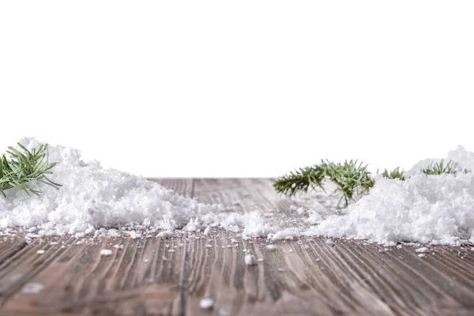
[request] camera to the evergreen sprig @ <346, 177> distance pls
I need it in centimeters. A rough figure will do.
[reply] Around 86 centimeters
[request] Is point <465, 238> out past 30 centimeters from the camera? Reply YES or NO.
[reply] YES
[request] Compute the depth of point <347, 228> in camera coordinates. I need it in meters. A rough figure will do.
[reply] Around 0.75 meters
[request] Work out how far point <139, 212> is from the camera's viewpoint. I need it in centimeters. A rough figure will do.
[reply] Around 77 centimeters
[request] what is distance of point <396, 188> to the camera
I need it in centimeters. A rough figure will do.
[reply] Around 76 centimeters
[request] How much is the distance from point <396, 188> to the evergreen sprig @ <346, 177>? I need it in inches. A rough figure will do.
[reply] Around 4 inches
